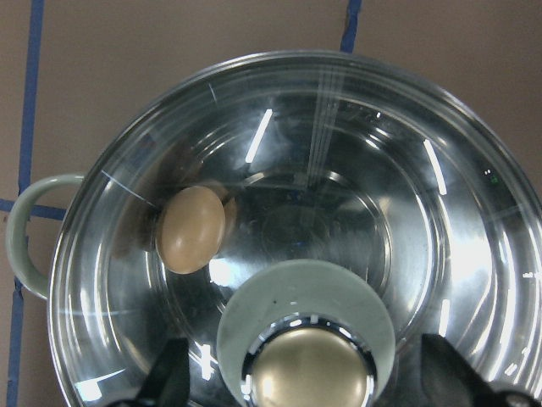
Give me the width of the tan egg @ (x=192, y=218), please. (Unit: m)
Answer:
roughly 0.040m
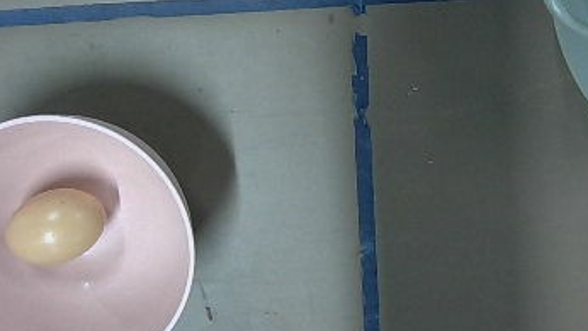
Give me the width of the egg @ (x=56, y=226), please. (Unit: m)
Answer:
roughly 0.057m
